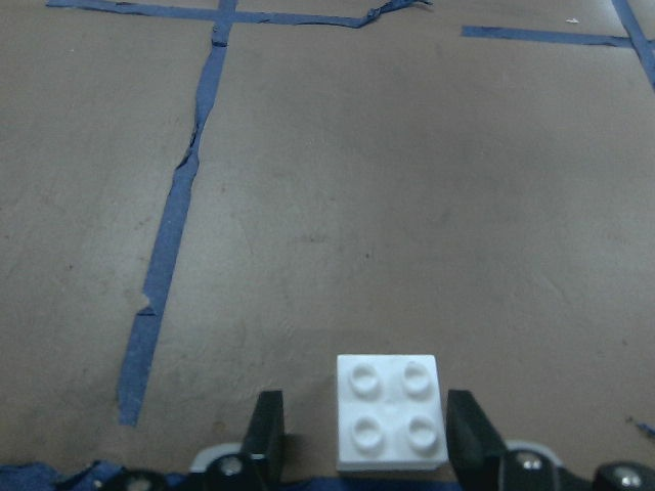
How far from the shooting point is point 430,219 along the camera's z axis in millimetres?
206

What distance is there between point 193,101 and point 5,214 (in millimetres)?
98

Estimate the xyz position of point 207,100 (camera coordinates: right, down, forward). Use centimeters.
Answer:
(-6.1, -7.2, 23.7)

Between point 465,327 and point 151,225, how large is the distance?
0.435 feet

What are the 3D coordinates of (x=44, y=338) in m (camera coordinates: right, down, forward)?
(-0.103, 0.034, 0.172)

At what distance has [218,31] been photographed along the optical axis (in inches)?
10.44

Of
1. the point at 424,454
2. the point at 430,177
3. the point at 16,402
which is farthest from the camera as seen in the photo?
the point at 430,177

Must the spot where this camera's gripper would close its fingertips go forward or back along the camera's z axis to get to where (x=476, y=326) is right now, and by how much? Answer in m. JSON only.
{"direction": "forward", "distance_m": 0.021}

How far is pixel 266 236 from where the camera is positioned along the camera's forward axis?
0.649 ft

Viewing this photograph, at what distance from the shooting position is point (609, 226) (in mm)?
207

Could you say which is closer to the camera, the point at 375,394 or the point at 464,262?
the point at 375,394

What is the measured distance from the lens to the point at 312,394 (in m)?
0.17

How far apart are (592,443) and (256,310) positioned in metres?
0.13

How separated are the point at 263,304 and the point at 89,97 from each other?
0.473 feet

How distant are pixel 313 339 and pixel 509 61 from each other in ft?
0.63

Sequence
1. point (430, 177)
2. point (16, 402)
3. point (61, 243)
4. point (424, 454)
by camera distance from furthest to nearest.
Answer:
point (430, 177) > point (61, 243) > point (16, 402) > point (424, 454)

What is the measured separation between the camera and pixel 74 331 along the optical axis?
174 millimetres

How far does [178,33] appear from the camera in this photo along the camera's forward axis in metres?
0.26

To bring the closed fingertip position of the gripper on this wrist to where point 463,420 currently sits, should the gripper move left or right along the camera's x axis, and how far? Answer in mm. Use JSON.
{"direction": "right", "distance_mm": 27}

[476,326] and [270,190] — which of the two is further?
[270,190]

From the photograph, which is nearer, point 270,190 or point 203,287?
point 203,287

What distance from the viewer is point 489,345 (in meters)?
0.18

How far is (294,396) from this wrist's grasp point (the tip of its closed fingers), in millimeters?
25

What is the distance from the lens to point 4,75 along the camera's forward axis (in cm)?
24.2

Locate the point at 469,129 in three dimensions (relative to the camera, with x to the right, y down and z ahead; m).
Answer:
(0.069, -0.057, 0.234)

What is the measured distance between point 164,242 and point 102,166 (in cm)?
5.2

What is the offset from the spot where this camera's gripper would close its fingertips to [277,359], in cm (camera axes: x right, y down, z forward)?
(-3.0, -1.7, 1.1)
